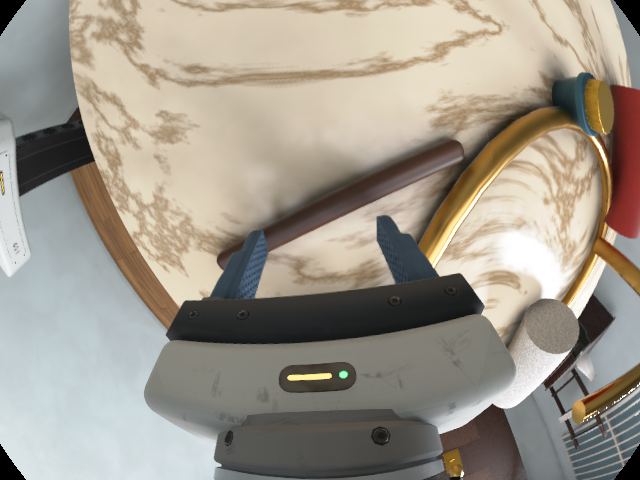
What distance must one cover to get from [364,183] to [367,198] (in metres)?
0.011

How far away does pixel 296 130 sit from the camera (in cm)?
15.9

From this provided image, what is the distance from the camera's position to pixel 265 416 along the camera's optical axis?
3.8 centimetres

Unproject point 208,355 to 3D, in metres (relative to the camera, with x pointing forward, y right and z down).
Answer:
(0.056, -0.033, 0.034)

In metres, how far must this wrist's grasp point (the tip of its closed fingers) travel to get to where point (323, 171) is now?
0.052

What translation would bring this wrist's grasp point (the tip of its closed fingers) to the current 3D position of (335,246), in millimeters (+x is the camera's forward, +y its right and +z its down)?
(46, 14, 10)

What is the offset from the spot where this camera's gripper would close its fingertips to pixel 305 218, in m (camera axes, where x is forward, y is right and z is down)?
(0.011, -0.012, -0.013)

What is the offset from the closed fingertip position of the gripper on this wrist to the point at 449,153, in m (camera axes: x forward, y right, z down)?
(-0.016, 0.099, -0.063)

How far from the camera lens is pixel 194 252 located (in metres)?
0.211

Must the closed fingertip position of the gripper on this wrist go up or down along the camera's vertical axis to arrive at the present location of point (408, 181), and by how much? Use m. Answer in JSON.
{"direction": "up", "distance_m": 0.040}

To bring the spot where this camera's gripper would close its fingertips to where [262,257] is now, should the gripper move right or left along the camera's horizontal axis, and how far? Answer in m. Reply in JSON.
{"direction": "left", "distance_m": 0.039}

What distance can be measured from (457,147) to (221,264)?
0.223 m

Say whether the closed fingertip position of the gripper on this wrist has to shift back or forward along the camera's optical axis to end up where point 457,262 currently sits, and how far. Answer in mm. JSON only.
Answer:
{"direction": "forward", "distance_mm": 59}

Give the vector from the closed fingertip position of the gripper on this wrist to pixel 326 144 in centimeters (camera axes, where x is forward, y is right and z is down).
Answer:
(0.1, 0.5, -6.9)

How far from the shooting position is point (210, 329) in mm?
66

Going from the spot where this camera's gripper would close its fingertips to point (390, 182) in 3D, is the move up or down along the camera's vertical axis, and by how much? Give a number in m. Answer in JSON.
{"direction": "up", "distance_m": 0.039}

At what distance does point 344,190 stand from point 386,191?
3.2 centimetres

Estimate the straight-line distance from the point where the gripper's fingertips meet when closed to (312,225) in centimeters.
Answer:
1.6

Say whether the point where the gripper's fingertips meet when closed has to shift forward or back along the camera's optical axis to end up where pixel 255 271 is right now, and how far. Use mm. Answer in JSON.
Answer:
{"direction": "back", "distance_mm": 29}

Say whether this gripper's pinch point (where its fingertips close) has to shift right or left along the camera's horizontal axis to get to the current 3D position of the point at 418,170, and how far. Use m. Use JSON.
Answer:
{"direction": "right", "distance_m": 0.073}
